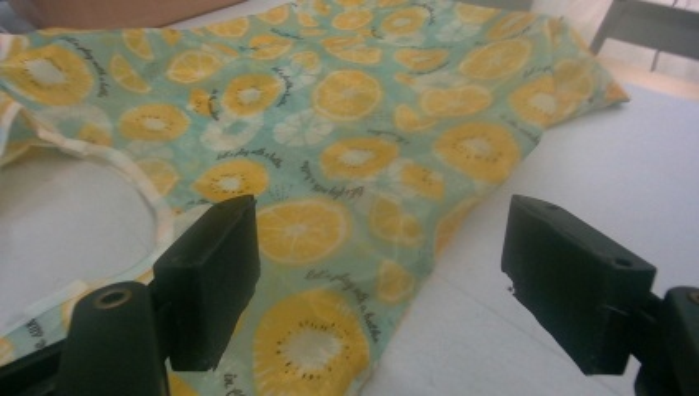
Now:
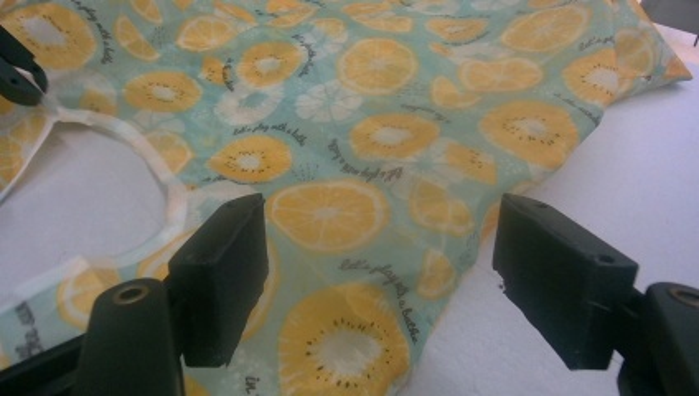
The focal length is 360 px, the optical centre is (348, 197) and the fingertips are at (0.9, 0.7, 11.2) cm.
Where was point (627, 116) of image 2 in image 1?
[574, 134]
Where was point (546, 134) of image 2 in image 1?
[490, 153]
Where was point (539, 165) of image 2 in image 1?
[484, 181]
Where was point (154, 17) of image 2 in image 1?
[145, 53]
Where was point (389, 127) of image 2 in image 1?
[355, 150]
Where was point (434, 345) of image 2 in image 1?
[396, 346]
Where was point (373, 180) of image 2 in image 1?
[339, 198]
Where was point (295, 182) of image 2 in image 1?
[271, 201]
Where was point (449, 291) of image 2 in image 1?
[408, 296]
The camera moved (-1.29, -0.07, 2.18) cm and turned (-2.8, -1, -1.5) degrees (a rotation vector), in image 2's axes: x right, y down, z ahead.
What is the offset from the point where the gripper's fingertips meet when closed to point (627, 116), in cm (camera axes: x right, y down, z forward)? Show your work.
Same point in image 1: (574, 134)
Lens distortion: small
Without the rotation = (574, 134) rotated by (2.8, 1, 1.5) degrees = (587, 121)
Parallax in x = 587 − 627 = -40 px
Pixels from centre = 587 − 348 = 239 px
Depth = (focal length × move right − pixels from centre × move ahead) / parallax = (360 × (-1.29) − 239 × 2.18) / (-40) = (-464.4 − 521.02) / (-40) = -985.42 / (-40) = 24.6 cm
Right of the camera ≈ 19.3 cm
Down from the camera ≈ -5.6 cm
Offset = (right, down, depth) − fingertips = (19.3, -5.6, 24.6) − (0.9, 0.7, 11.2) = (18.4, -6.3, 13.4) cm
Would closing now pinch that exact spot? no
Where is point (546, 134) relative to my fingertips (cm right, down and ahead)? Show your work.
Same point in image 1: (490, 153)
Lens distortion: small
Without the rotation = (490, 153) rotated by (2.8, 1, 1.5) degrees = (500, 139)
Parallax in x = 500 − 546 = -46 px
Pixels from centre = 500 − 348 = 152 px
Depth = (focal length × move right − pixels from centre × move ahead) / parallax = (360 × (-1.29) − 152 × 2.18) / (-46) = (-464.4 − 331.36) / (-46) = -795.76 / (-46) = 17.3 cm
Right of the camera = (x − centre x) × depth / focal length = (546 − 348) × 17.3 / 360 = 9.5 cm
Down from the camera = (y − centre y) × depth / focal length = (134 − 197) × 17.3 / 360 = -3.0 cm
Offset = (right, down, depth) − fingertips = (9.5, -3.0, 17.3) − (0.9, 0.7, 11.2) = (8.6, -3.7, 6.1) cm
Would closing now pinch that exact spot? no
